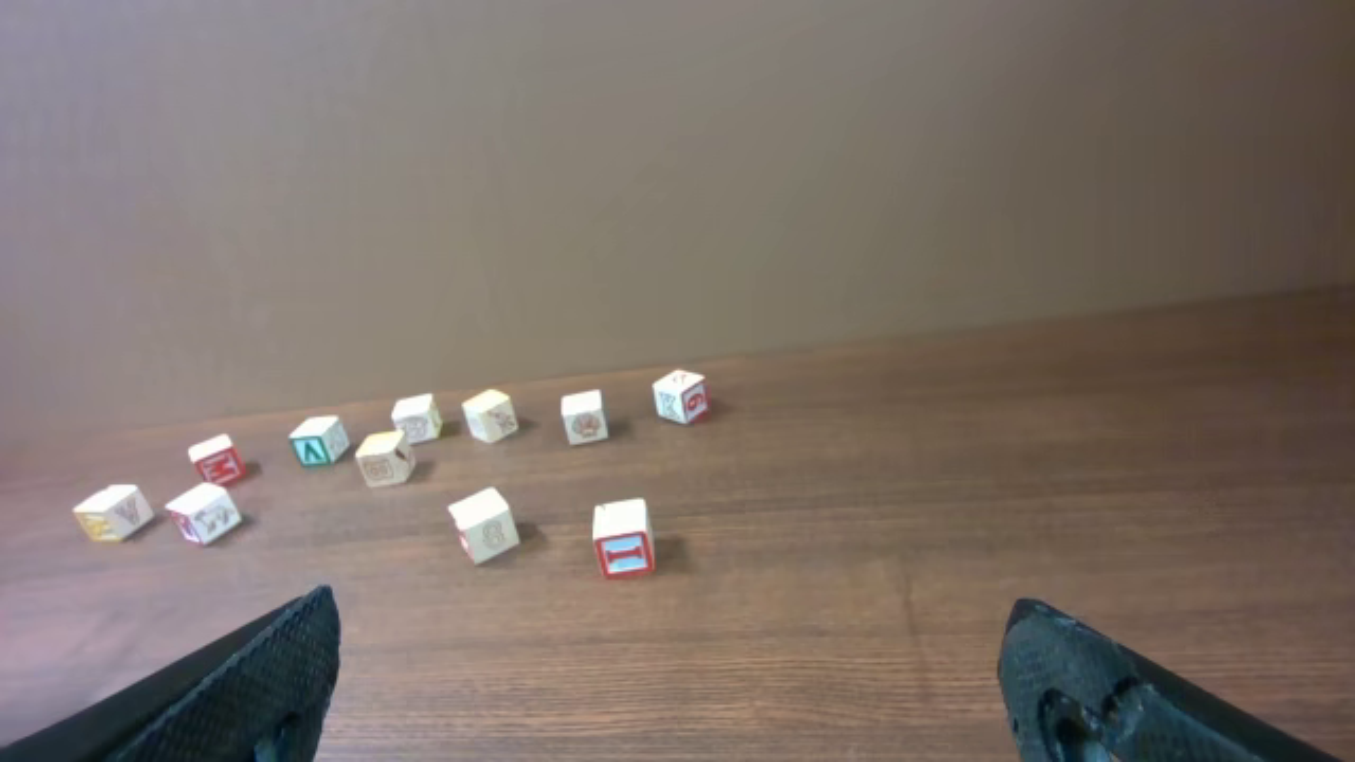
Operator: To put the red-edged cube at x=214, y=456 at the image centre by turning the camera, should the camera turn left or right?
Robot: left
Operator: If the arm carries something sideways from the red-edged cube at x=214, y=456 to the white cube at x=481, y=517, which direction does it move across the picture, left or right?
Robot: right
